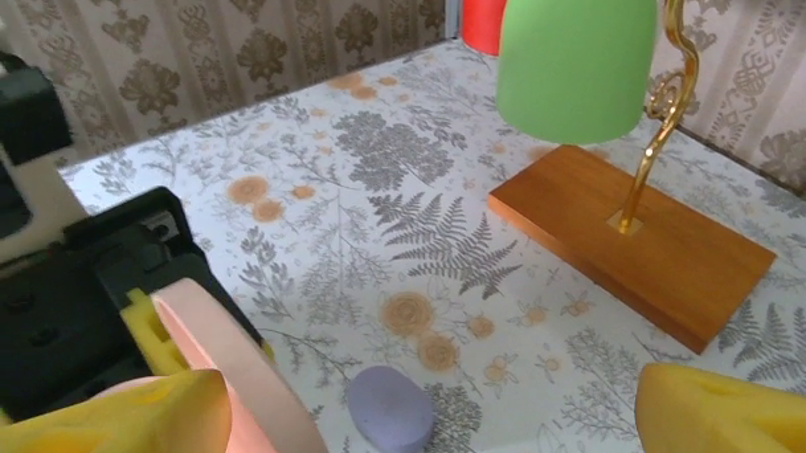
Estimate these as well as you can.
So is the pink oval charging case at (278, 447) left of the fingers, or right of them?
Left
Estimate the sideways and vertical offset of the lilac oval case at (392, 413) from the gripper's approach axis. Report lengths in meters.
Left: 0.021 meters / down: 0.182 meters
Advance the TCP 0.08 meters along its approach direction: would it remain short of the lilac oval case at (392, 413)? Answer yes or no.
Yes
